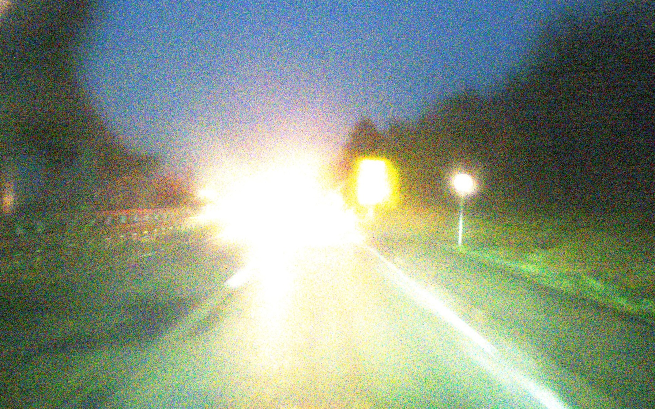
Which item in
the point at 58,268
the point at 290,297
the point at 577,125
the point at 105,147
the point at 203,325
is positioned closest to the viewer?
the point at 203,325

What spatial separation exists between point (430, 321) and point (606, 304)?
3.35m

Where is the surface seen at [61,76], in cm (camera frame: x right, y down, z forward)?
(-905, -415, 2023)

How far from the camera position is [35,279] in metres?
11.4

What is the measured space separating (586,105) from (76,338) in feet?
60.4

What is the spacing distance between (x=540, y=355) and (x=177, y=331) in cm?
415

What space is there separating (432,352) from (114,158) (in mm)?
42893

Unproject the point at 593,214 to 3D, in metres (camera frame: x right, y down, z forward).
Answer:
(8.66, 0.31, 19.12)

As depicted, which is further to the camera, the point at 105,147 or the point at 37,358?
the point at 105,147

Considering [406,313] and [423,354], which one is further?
[406,313]

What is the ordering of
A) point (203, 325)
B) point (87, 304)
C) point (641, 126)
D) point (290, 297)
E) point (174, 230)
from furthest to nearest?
point (174, 230), point (641, 126), point (290, 297), point (87, 304), point (203, 325)

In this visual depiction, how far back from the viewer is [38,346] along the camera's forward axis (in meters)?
6.41

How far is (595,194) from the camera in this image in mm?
20067

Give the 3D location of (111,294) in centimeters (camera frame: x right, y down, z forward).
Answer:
(-365, 146, 1002)

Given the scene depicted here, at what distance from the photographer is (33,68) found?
61.9ft

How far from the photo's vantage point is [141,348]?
20.8 ft

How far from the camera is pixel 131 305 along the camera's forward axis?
356 inches

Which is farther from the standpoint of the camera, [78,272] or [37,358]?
[78,272]

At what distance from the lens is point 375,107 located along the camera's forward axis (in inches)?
2199

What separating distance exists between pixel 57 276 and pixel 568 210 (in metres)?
16.5

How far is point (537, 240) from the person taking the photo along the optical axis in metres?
20.0

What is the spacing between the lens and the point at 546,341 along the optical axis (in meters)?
6.17

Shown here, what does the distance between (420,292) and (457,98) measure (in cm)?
1338
